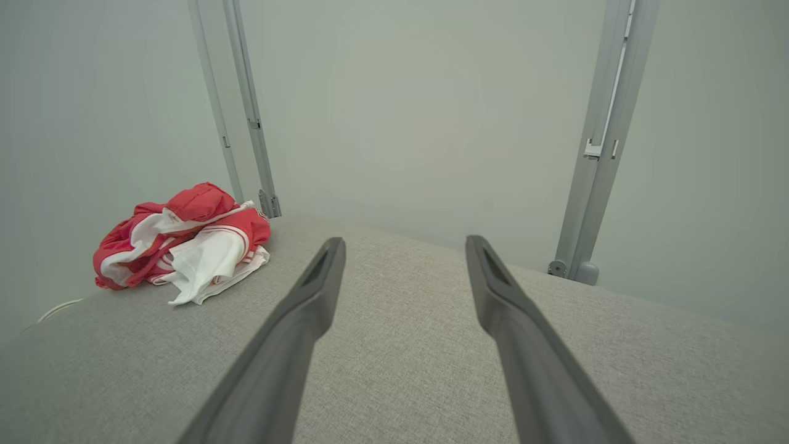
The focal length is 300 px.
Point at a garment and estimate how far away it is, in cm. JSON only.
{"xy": [184, 241], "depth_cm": 44.2}
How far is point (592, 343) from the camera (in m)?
0.287
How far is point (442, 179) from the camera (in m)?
0.749
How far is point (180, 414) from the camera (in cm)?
24.2
